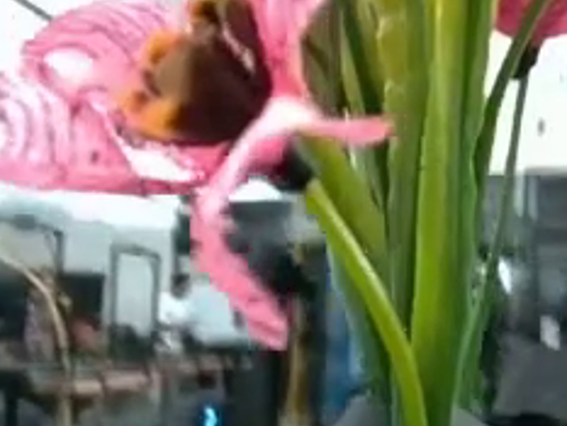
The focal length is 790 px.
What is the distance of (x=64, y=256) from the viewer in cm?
525.4

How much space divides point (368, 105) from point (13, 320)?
485.4 cm

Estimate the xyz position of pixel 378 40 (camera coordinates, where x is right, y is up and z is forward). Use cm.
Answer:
(1.1, 2.0, 9.4)

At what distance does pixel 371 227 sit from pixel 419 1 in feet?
0.085

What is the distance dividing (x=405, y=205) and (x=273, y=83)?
0.071 feet

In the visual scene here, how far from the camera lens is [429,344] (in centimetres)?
8.8

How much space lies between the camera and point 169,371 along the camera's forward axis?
5.498m

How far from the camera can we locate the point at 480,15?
0.294ft

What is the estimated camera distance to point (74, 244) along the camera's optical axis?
17.422ft

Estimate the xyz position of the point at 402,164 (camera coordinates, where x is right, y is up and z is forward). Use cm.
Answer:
(1.4, 0.6, 9.3)

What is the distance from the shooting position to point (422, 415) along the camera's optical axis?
0.086 metres

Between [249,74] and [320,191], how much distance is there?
14 millimetres

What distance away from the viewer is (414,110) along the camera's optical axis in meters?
0.093

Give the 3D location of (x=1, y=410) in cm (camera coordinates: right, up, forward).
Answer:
(-166.7, -117.0, 465.5)

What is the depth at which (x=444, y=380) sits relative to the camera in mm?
88

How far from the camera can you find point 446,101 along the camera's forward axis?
0.089 meters
